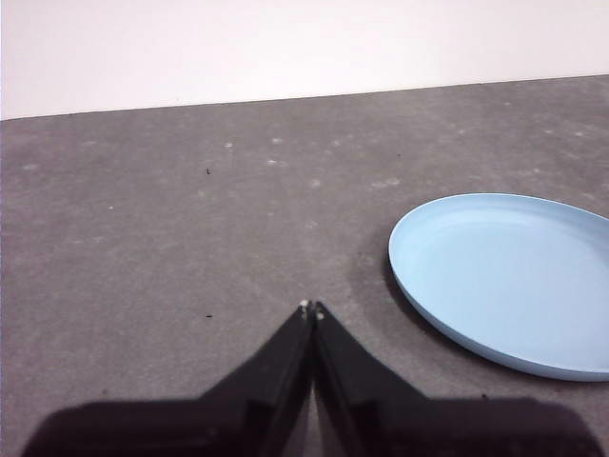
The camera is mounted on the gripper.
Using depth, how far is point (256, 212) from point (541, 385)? Approx. 10.9 inches
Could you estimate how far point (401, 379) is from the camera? Approx. 3.4 inches
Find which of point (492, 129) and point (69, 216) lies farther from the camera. Point (492, 129)
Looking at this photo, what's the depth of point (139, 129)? Approx. 25.0 inches
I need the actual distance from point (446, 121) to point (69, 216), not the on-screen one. Approx. 20.4 inches
